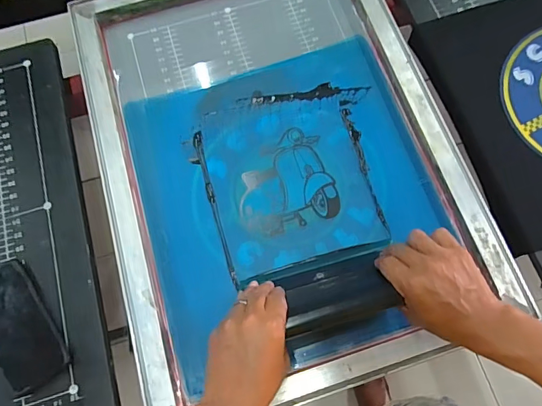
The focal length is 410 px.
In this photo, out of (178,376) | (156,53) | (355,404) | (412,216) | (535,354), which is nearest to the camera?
(535,354)

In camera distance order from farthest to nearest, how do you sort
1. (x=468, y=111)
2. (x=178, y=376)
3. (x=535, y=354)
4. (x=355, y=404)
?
(x=355, y=404) > (x=468, y=111) > (x=178, y=376) > (x=535, y=354)

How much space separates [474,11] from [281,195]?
0.450 metres

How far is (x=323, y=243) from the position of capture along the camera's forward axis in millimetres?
537

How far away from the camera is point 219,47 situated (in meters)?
0.678

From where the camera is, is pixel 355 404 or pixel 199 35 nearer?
pixel 199 35

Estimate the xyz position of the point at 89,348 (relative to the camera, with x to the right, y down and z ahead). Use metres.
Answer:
(-0.225, 0.184, 0.524)

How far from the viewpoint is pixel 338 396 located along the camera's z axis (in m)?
1.227

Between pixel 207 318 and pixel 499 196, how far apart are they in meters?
0.432

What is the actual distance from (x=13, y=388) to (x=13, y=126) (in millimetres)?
374

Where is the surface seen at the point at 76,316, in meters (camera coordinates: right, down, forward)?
(-0.247, 0.147, 0.540)

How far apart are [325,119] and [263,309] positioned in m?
0.322

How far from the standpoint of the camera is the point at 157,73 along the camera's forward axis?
26.41 inches

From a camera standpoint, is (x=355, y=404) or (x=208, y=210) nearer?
(x=208, y=210)

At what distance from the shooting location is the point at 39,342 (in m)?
0.518

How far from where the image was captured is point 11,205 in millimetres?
604

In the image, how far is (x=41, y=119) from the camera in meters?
0.658

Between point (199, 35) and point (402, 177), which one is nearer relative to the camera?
point (402, 177)

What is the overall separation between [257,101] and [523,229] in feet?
1.368

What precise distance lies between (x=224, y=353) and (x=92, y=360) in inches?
9.41

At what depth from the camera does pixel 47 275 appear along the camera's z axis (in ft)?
1.843

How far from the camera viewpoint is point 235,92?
645 mm

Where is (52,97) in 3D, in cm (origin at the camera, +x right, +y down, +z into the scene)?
(-33.0, -15.7, 67.5)
